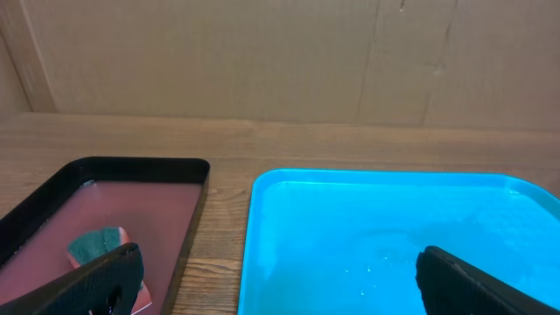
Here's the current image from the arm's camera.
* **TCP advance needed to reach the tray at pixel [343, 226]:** 201 millimetres
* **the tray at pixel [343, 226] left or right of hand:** right
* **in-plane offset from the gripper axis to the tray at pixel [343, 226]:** 75 millimetres right / 152 millimetres down
